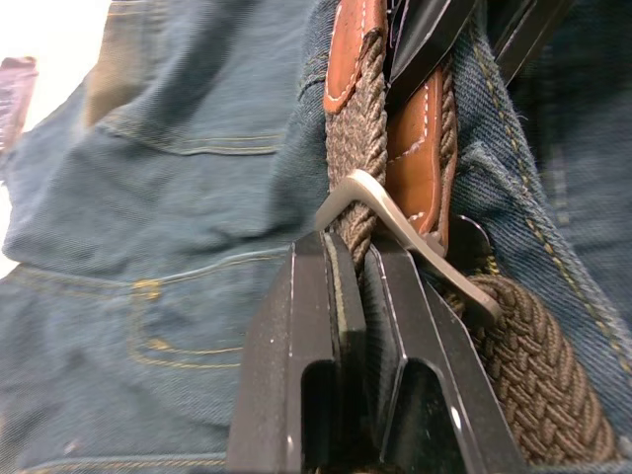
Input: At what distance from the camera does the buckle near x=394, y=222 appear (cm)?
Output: I'd estimate 7.8 cm.
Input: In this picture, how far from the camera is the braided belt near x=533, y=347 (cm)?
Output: Looks like 7.5 cm.
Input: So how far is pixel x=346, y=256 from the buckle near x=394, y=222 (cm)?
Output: Straight line: 1.2 cm.
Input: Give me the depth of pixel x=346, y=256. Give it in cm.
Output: Maybe 7.8 cm.
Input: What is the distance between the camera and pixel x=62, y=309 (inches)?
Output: 8.0 in.
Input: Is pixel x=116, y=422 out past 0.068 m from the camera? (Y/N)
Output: Y
